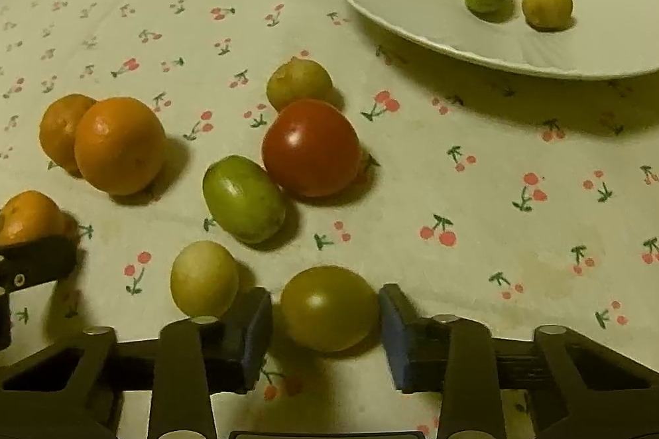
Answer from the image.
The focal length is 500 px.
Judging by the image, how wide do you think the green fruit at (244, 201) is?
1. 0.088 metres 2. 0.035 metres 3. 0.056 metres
2
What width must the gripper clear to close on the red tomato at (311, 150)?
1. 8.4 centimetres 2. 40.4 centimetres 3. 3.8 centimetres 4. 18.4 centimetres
3
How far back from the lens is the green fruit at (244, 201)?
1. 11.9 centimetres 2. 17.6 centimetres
2
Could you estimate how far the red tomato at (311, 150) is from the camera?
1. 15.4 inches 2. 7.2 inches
2
